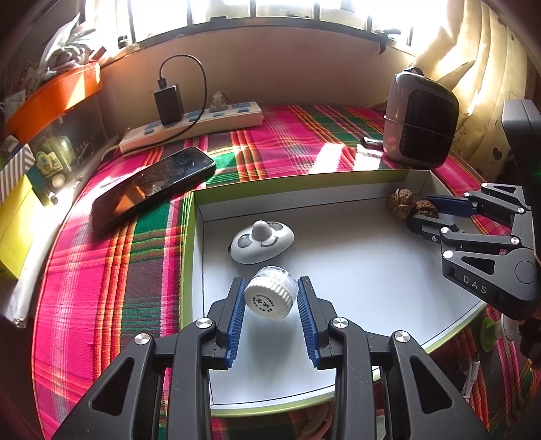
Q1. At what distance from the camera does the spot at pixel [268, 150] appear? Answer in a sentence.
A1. I'd estimate 0.249 m.

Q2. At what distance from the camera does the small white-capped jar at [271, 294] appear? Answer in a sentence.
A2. I'd estimate 0.100 m.

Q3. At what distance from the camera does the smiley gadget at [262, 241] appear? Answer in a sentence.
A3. I'd estimate 0.132 m.

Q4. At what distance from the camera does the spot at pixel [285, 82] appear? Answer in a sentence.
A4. I'd estimate 0.381 m.

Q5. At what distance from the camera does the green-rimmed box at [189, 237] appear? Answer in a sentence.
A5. I'd estimate 0.126 m.

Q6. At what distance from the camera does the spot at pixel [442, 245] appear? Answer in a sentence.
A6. I'd estimate 0.111 m.

